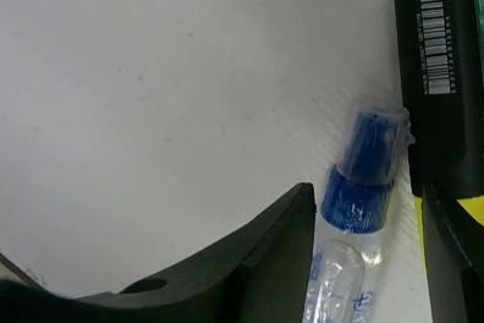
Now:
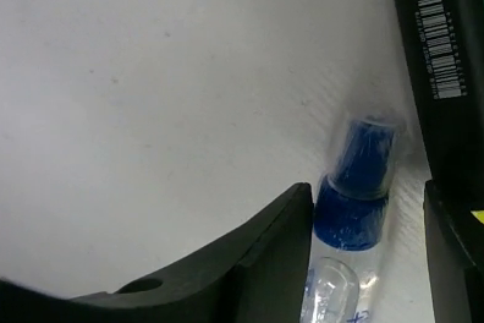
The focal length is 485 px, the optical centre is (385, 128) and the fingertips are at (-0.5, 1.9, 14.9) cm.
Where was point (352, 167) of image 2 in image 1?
[359, 155]
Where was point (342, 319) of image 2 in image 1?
[348, 299]
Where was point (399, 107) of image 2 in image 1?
[398, 102]
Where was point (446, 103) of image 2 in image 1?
[435, 98]
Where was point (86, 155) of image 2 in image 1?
[109, 148]
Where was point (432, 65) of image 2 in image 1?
[426, 63]
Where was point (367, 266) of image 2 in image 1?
[372, 248]
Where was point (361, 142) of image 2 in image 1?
[367, 132]
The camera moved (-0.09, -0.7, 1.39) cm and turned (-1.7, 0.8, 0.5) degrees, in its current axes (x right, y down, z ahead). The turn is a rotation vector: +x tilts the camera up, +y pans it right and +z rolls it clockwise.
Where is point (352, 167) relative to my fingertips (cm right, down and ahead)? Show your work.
Same point in image 1: (359, 155)
Lens distortion: small
With the camera's turn undone = (359, 155) rotated by (1.7, -0.8, -0.5) degrees = (352, 141)
Shift in y = 141 - 167 = -26 px
Pixels from centre = 141 - 128 = 13 px
Depth = (focal length * move down - pixels from centre * move ahead) / shift = (485 * (-0.7) - 13 * 1.39) / (-26) = (-339.5 - 18.07) / (-26) = -357.57 / (-26) = 13.8 cm
Right of the camera = (x - centre x) * depth / focal length = (352 - 385) * 13.8 / 485 = -0.9 cm
Down from the camera = (y - centre y) * depth / focal length = (167 - 128) * 13.8 / 485 = 1.1 cm
From the fingertips = (right, down, depth) - fingertips = (-0.9, 1.1, 13.8) - (-0.5, 1.9, 14.9) = (-0.4, -0.8, -1.1) cm
Is that point where the fingertips would close? maybe
